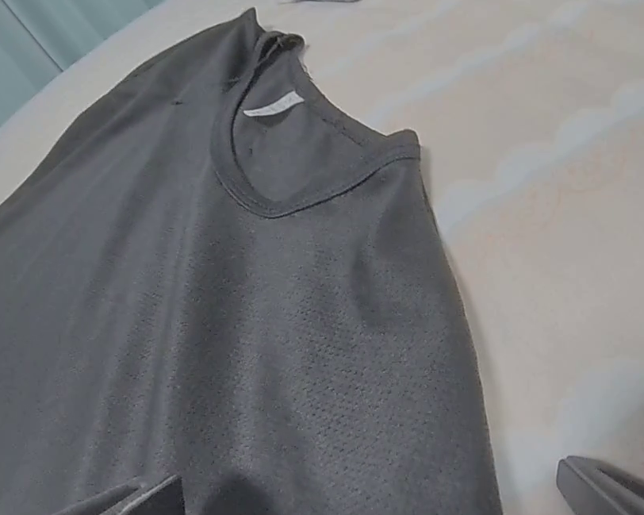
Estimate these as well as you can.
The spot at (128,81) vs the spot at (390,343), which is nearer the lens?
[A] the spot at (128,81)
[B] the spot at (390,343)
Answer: B
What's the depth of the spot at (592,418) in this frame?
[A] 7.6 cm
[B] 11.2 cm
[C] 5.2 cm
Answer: A
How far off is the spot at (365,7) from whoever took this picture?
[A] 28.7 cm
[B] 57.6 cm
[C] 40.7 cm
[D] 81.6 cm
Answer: A
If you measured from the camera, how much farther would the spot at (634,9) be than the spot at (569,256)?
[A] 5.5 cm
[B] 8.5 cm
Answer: A
